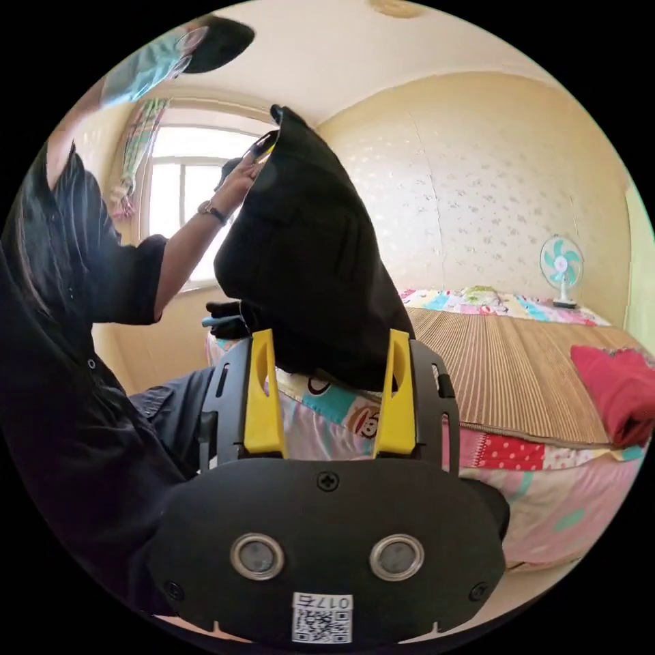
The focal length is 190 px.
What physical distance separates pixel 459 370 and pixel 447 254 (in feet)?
5.53

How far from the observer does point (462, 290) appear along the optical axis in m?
1.52

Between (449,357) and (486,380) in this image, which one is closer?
(486,380)

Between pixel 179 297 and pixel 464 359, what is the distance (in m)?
2.06

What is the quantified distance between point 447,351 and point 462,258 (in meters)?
1.53

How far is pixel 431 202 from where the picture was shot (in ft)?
5.04

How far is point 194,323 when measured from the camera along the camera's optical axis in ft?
5.04

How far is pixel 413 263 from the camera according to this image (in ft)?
6.24

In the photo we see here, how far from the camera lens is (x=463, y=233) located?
4.681ft

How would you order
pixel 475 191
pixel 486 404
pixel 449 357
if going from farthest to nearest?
1. pixel 475 191
2. pixel 449 357
3. pixel 486 404

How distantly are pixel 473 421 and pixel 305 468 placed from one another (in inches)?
15.59

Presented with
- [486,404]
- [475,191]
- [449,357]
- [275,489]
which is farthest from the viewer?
[475,191]

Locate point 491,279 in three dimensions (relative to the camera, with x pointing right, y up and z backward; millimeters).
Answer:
(1544, 528, -1377)

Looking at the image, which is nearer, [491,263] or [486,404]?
[486,404]

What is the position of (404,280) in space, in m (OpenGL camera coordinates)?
(0.861, 0.628, -2.036)

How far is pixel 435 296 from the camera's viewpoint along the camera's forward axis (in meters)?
1.56

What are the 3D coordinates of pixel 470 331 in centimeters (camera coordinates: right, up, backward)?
(62.8, 1.4, -71.3)

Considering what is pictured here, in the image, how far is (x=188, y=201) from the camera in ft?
4.59

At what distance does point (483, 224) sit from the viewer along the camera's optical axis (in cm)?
125.4

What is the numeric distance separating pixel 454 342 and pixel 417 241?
1.62m

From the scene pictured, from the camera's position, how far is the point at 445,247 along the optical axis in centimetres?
161.1

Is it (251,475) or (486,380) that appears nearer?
(251,475)

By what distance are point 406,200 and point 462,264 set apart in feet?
3.01
